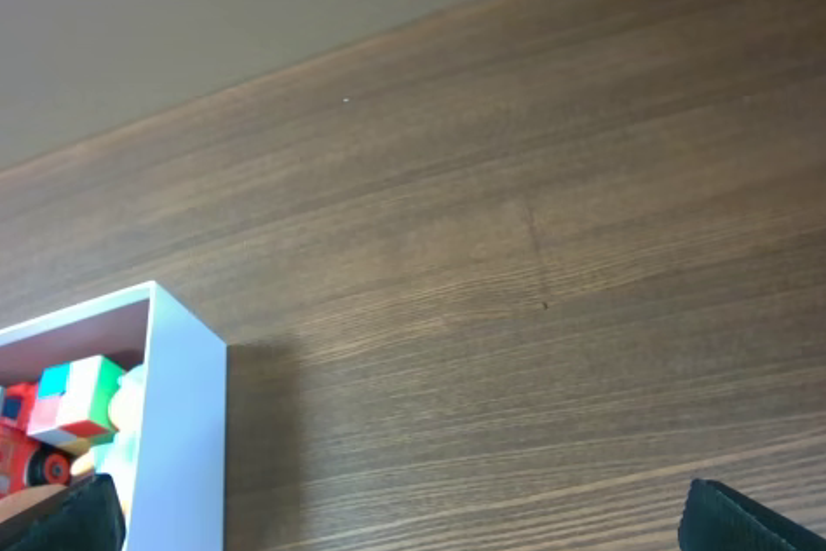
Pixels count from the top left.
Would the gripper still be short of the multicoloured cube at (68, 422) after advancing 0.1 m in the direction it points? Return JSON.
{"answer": true}

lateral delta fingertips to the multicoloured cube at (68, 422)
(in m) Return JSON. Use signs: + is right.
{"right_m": -0.227}

